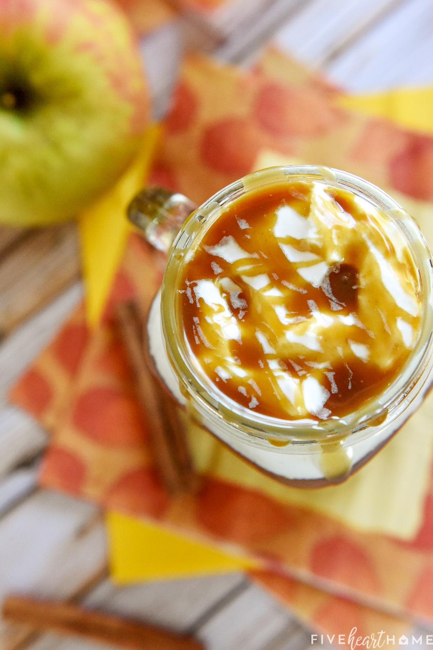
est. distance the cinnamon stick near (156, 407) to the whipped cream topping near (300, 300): 10.8 centimeters
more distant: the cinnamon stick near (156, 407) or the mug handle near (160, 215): The cinnamon stick
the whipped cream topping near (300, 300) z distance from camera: 22.5 centimeters
